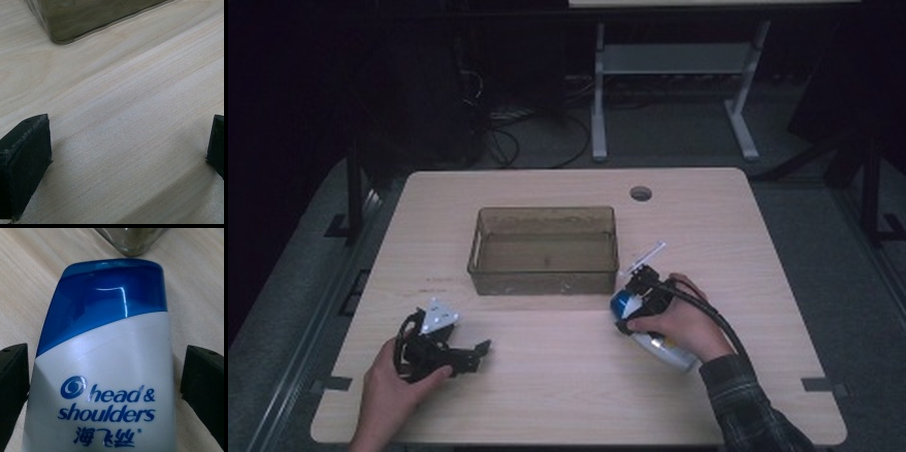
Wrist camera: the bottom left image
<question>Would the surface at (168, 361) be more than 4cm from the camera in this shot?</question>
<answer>Yes.</answer>
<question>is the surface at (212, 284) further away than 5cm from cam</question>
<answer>Yes.</answer>
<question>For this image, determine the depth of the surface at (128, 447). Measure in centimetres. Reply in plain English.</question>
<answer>That's 7.3cm.</answer>
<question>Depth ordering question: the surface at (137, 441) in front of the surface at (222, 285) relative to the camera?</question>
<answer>Yes.</answer>
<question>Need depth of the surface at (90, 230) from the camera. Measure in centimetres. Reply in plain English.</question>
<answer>It's 11.9cm away.</answer>
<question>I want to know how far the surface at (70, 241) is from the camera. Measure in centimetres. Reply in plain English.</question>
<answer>Estimated at 11.8cm.</answer>
